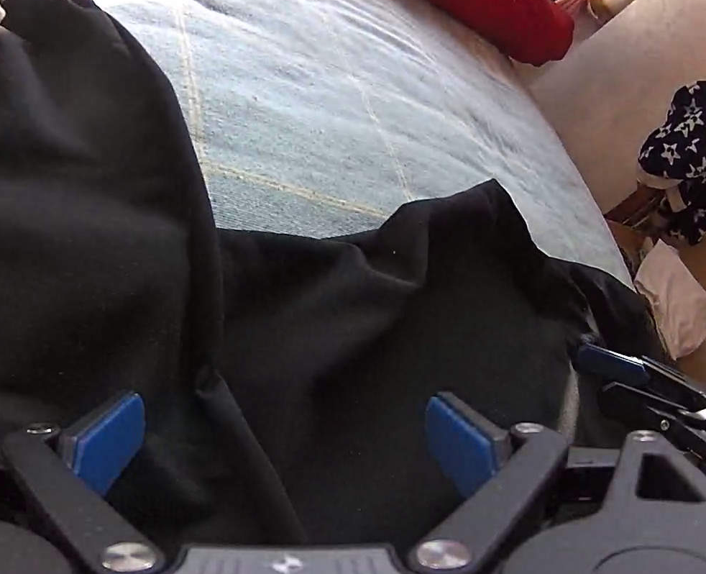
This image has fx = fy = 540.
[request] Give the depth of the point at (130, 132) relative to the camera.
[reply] Its depth is about 20.3 cm.
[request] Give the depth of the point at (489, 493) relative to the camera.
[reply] Its depth is about 8.0 cm.
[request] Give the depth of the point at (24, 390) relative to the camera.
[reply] Its depth is about 13.3 cm.
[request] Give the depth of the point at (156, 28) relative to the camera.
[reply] Its depth is about 26.4 cm.
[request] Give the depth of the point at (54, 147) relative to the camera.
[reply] Its depth is about 17.6 cm.
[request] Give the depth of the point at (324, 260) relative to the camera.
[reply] Its depth is about 24.4 cm.
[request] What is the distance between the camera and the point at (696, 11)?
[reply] It's 141.0 cm away.
